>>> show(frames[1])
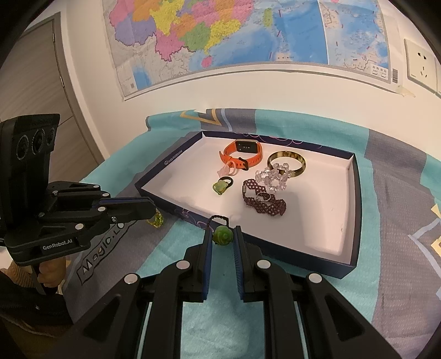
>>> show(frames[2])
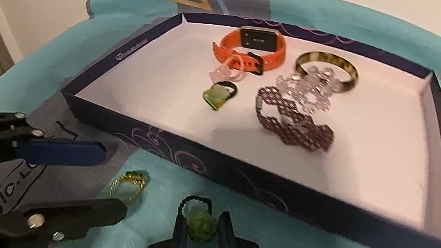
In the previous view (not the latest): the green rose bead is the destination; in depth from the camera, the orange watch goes closer
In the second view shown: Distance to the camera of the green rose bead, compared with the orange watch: closer.
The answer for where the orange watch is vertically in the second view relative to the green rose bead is up.
